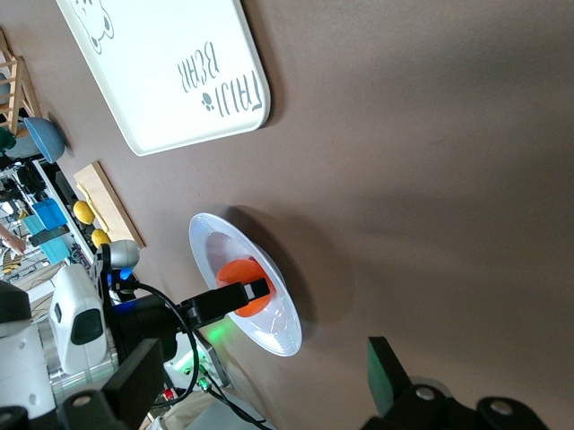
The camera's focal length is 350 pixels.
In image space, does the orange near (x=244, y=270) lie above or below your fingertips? Above
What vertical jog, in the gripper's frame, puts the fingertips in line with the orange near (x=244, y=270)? Down: 3.5 cm
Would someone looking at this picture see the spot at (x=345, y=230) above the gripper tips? Yes
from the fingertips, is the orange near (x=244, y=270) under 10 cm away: No
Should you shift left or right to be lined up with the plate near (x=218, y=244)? Left
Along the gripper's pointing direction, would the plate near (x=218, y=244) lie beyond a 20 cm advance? Yes
